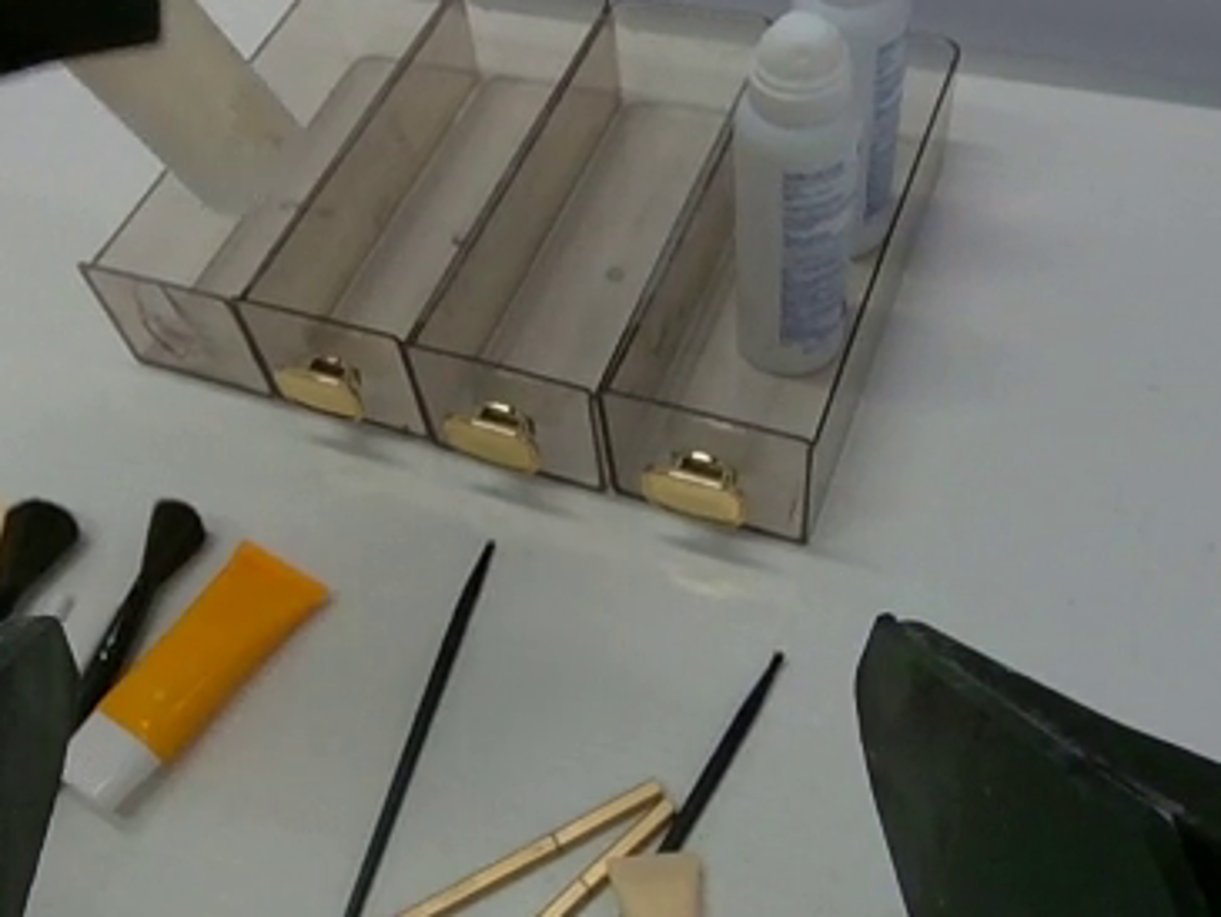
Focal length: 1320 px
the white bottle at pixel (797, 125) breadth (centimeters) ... 4.3
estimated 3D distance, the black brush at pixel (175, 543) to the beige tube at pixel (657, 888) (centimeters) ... 23.4
